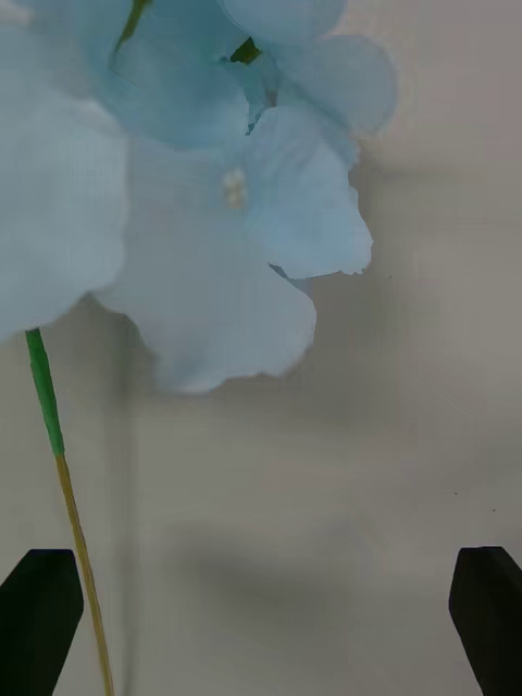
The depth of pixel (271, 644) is 14.9 cm.
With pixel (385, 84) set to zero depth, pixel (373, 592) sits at 2.9 cm.
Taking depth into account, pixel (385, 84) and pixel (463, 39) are 2.1 cm apart.
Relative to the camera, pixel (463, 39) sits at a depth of 10.6 cm.
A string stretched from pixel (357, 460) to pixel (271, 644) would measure 7.7 cm.
